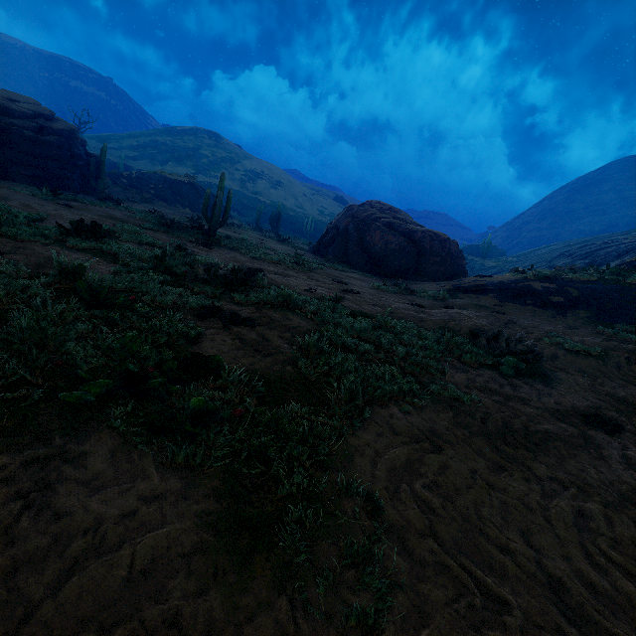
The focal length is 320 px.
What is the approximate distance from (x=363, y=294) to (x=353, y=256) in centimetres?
995

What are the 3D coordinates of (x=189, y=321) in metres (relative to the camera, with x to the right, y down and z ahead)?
(-1.84, 0.05, 4.55)

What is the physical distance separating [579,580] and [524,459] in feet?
4.39

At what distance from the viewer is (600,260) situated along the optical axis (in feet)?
91.0

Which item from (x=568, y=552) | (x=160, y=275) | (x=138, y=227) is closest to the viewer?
(x=568, y=552)

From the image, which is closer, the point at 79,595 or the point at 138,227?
the point at 79,595

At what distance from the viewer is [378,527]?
2.04 metres

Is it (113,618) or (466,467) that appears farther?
(466,467)

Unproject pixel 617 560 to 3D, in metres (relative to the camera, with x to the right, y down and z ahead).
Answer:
(2.13, 1.73, 2.26)

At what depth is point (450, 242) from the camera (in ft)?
58.4

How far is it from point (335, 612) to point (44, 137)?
86.0ft

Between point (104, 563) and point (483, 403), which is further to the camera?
point (483, 403)

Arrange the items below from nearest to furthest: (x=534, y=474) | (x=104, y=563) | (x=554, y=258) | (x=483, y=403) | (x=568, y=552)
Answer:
(x=104, y=563) → (x=568, y=552) → (x=534, y=474) → (x=483, y=403) → (x=554, y=258)

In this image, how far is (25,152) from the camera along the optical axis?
17.7 m

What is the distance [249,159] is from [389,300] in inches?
3108

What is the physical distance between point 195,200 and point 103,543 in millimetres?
36966

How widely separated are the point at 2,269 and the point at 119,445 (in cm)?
400

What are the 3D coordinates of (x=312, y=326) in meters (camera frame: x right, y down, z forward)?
(-0.10, 0.16, 5.85)

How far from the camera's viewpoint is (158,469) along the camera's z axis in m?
2.01

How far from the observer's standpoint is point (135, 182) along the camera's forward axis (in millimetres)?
31891

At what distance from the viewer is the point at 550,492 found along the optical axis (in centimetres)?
284

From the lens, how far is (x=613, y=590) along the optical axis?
2.01 m

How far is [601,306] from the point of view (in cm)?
1177
